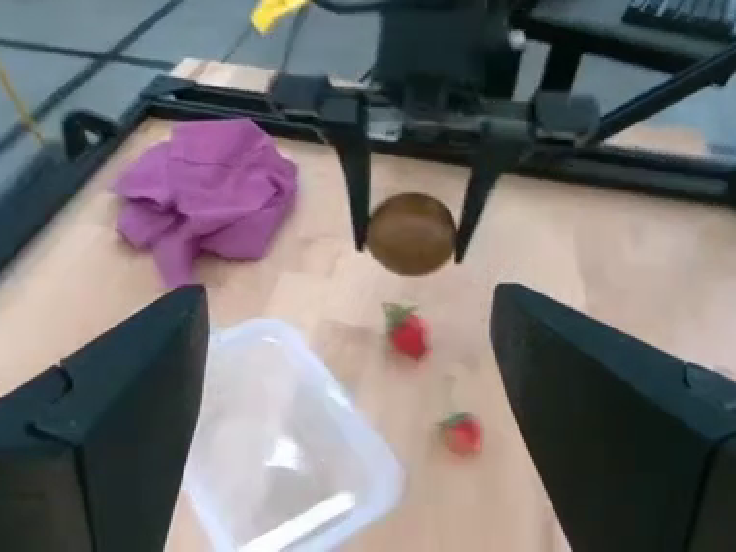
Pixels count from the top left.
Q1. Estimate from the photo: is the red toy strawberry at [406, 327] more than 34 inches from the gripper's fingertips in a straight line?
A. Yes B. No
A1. B

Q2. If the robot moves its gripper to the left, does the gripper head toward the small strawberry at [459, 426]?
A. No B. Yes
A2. A

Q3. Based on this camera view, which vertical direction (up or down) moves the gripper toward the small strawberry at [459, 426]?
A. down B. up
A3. A

